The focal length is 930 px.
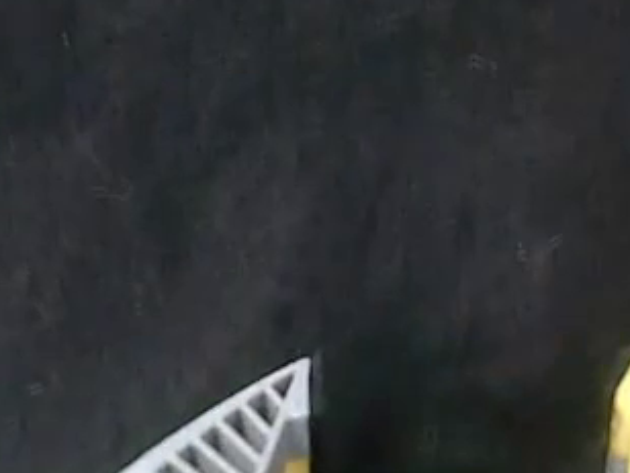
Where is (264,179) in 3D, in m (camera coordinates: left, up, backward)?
(0.008, 0.009, -0.146)

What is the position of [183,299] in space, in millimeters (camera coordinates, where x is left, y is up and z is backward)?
(20, -10, -145)

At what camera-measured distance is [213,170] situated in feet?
0.482

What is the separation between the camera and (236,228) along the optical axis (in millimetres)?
145

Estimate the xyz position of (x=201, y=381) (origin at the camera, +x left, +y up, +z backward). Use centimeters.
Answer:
(1.7, -2.2, -14.3)

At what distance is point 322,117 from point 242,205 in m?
0.019

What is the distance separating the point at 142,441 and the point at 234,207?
3.8 cm

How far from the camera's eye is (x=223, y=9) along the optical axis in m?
0.151

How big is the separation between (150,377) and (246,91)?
4.7 centimetres

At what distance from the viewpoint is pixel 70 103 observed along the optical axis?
0.151 metres

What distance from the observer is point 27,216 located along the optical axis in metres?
0.149

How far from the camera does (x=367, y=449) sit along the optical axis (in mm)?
140

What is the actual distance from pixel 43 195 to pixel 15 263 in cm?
1.1

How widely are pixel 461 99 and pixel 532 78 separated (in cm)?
1.2

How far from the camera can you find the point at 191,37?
0.150 meters

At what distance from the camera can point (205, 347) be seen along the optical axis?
144 mm

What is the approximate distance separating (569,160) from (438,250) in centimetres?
2.5

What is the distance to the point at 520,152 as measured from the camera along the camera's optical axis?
0.470ft
